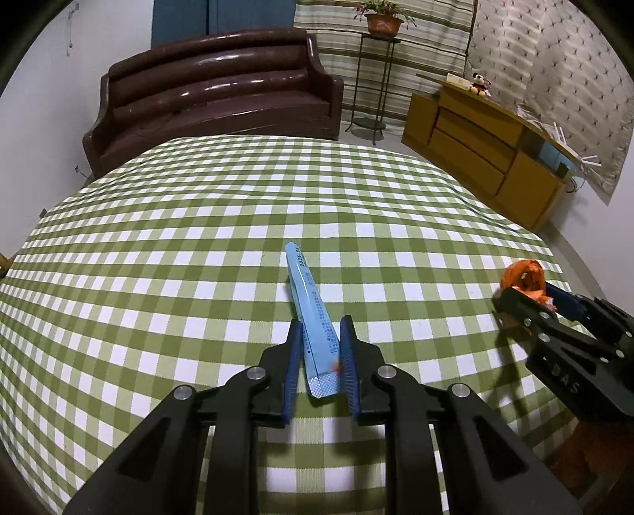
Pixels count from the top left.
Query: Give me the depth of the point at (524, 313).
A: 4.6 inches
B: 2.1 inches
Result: A
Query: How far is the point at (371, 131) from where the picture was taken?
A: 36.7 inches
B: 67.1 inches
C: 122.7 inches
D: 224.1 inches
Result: B
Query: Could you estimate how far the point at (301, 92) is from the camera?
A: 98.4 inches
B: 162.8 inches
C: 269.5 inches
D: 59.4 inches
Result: D
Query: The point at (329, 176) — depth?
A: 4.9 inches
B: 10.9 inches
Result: B
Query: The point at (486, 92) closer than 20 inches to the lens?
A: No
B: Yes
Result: A
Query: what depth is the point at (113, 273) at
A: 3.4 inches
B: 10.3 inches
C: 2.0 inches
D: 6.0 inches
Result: D
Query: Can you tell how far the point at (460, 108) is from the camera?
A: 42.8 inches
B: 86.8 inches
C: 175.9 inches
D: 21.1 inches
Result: A
